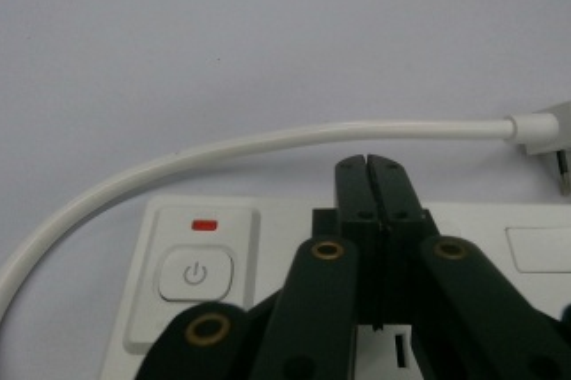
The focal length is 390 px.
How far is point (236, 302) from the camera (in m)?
0.10
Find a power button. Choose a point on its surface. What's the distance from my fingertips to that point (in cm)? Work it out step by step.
Where the fingertips would meet: at (359, 192), depth: about 11.4 cm
Power button: at (197, 267), depth: about 9.9 cm
Forward = object depth - fingertip depth = 9.9 - 11.4 = -1.5 cm
Right of the fingertips: about -4.3 cm
Down from the fingertips: about 1.8 cm
Straight-line distance = sqrt(forward^2 + right^2 + down^2) = sqrt((-1.5)^2 + (-4.3)^2 + 1.8^2) = 4.9 cm
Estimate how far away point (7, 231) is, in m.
0.13
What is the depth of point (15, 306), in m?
0.12
